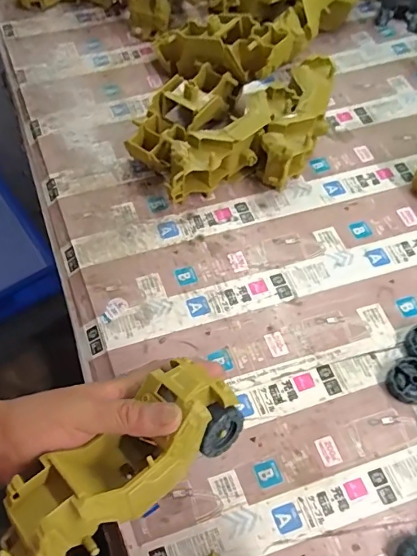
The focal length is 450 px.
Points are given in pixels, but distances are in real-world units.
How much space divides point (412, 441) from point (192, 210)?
0.305m

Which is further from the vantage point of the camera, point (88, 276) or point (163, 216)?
point (163, 216)

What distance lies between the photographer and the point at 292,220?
1.672 feet

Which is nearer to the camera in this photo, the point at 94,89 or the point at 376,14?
the point at 94,89

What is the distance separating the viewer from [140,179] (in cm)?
52.7

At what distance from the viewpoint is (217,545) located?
330 millimetres

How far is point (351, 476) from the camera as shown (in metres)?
0.373

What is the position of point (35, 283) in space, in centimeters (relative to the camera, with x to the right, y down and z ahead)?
(-45.3, 2.4, 112.1)

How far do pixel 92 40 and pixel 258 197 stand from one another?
0.346m

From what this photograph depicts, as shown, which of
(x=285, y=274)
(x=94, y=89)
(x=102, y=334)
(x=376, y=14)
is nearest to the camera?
(x=102, y=334)

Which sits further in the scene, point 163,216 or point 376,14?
point 376,14

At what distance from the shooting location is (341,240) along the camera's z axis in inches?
19.78

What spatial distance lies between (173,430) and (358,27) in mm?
656

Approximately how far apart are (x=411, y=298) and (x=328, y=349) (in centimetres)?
10.3

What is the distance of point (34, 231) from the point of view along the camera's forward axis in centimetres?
139.1

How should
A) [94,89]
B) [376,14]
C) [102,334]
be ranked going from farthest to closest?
[376,14] → [94,89] → [102,334]

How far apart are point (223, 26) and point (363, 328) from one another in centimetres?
37.8

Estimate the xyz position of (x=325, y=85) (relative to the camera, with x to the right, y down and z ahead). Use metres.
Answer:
(0.118, -0.198, 0.551)

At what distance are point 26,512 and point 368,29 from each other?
0.737 m

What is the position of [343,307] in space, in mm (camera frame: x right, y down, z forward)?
(124, 35, 456)

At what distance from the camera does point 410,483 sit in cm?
37.8

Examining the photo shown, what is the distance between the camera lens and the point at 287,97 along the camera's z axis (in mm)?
541

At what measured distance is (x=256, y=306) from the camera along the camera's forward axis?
1.464ft
